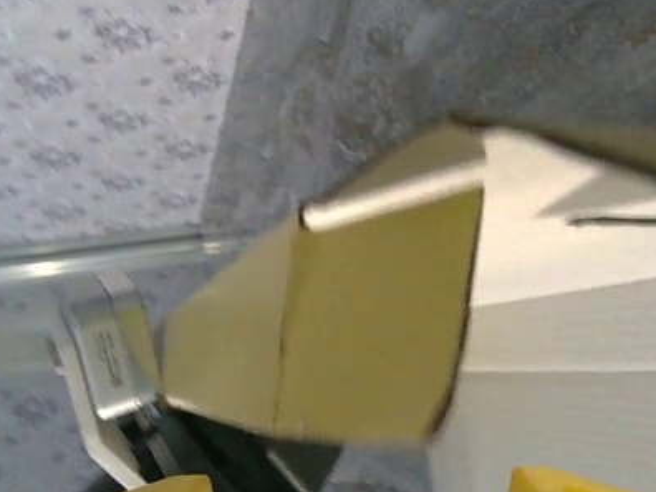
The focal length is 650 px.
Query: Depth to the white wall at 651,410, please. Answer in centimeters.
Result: Depth: 19.6 centimeters.
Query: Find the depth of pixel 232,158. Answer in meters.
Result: Approximately 0.654 meters.
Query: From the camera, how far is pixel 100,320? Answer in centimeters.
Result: Roughly 21.6 centimeters from the viewpoint.
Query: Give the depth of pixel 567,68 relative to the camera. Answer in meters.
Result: Maybe 0.213 meters.
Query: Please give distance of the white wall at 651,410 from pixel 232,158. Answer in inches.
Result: About 20.4 inches.
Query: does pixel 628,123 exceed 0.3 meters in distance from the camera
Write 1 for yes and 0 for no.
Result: 0
